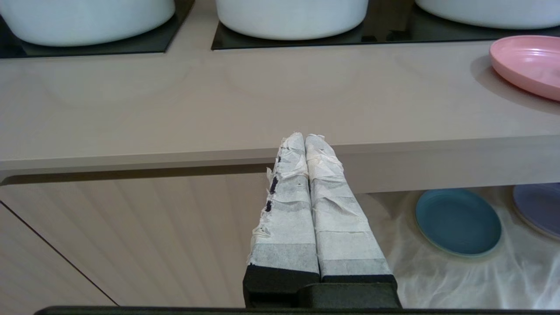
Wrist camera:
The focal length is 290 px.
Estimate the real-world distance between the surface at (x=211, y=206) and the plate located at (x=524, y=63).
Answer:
roughly 22.0 inches
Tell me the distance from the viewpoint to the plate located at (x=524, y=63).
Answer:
Around 18.8 inches.
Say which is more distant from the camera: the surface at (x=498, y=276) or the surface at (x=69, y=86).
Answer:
The surface at (x=498, y=276), by depth.
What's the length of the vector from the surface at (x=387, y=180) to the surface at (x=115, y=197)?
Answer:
I get 14.5 inches.
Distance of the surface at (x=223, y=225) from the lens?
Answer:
16.7 inches from the camera.
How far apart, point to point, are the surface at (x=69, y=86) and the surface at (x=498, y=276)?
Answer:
The distance is about 38.1 inches.
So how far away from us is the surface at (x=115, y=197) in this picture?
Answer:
Depth: 14.7 inches.
